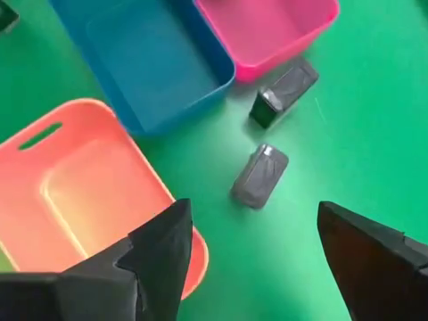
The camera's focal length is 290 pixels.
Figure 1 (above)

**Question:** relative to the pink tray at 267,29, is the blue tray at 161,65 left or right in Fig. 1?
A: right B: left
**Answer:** B: left

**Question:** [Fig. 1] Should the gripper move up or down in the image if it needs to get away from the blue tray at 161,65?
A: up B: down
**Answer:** B: down

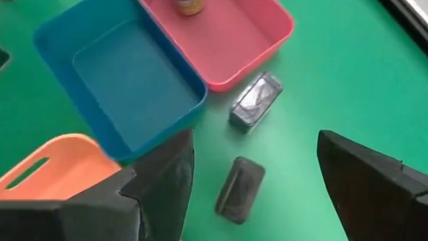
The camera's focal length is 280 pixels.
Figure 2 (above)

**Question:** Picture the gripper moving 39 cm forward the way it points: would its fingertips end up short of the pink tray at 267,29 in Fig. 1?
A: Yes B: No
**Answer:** B: No

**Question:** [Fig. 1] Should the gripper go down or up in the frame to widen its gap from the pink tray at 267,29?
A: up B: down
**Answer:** B: down

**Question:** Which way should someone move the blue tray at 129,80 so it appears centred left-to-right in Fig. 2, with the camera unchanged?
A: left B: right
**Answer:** B: right

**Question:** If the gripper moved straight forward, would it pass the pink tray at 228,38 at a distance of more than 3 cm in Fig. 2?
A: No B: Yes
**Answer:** A: No

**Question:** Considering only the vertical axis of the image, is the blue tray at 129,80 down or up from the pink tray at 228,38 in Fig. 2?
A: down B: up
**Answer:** A: down

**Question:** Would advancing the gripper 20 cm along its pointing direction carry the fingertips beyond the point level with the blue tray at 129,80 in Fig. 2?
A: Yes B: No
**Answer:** B: No

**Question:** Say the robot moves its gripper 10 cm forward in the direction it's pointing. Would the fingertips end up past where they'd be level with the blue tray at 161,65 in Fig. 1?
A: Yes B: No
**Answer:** B: No

